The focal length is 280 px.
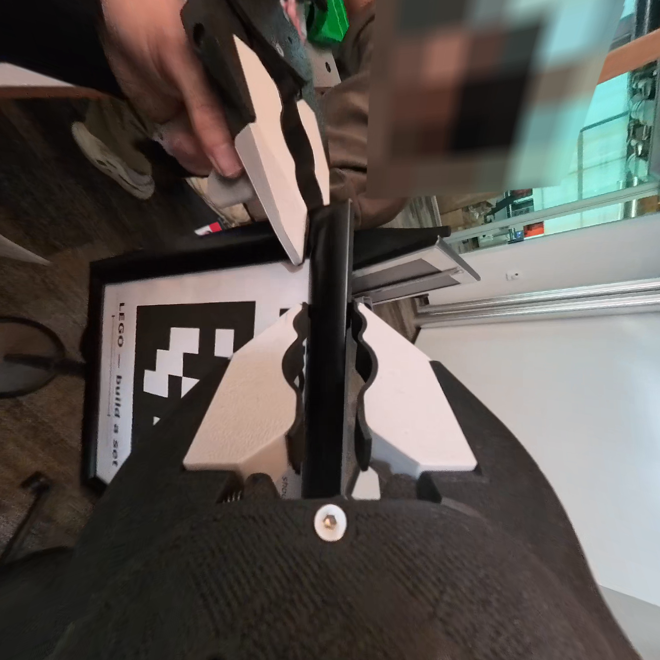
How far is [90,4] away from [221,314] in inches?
6.89

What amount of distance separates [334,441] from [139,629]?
3.93 inches

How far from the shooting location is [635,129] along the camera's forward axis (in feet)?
14.761

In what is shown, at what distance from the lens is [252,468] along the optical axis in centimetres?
6.4

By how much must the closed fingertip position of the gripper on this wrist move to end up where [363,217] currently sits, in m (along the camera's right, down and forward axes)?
(0.077, -0.245, 0.484)

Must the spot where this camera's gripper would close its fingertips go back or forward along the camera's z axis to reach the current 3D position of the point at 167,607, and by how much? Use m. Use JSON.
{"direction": "back", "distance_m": 0.112}

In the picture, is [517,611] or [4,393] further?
[4,393]

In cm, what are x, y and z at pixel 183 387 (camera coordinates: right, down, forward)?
(-11.2, 4.4, 21.2)

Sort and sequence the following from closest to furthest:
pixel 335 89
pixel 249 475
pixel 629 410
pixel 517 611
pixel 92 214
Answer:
pixel 517 611 < pixel 249 475 < pixel 335 89 < pixel 92 214 < pixel 629 410

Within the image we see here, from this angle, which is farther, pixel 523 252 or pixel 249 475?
pixel 523 252

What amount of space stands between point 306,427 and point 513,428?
2471mm

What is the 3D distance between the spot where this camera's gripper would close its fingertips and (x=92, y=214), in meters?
1.348

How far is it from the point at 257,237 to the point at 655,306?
11.625 feet

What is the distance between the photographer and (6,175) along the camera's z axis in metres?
0.886

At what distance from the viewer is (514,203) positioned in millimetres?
4913

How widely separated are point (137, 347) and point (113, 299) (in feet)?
0.208

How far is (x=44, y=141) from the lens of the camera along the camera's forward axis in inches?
37.72

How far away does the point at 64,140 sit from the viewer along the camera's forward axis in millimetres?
999

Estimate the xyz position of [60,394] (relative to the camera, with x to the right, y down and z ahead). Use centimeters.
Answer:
(-93.5, 22.4, 96.0)

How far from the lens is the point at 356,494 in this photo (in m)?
2.156

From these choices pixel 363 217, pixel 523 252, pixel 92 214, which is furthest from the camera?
pixel 523 252

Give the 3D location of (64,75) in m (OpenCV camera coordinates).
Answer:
(-0.167, -0.160, 0.174)

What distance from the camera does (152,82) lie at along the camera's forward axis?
0.522 feet

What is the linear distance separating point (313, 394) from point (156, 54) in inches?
7.65

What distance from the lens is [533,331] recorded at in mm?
2776

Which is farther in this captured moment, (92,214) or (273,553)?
(92,214)

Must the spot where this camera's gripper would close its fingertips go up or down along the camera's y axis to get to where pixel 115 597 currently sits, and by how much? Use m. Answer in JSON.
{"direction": "down", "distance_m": 0.054}
